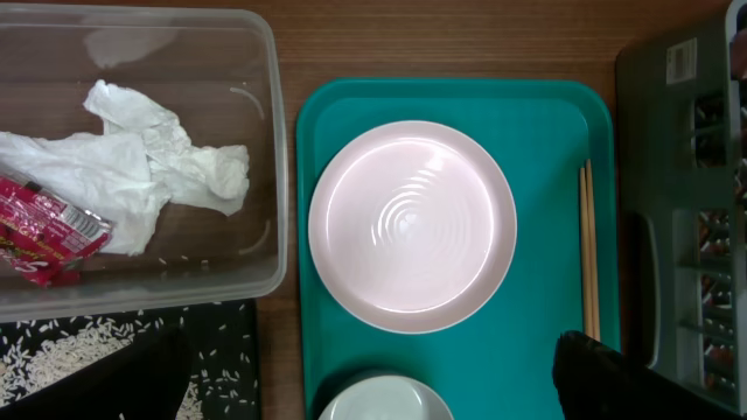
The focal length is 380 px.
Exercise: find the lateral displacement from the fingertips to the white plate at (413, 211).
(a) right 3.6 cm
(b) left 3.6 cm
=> a
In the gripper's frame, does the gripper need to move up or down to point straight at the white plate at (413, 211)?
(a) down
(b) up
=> a
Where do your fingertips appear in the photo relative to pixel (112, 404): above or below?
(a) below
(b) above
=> b
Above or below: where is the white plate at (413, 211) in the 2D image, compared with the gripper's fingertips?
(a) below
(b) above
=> b
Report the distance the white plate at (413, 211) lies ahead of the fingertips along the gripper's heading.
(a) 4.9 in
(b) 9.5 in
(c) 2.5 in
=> b
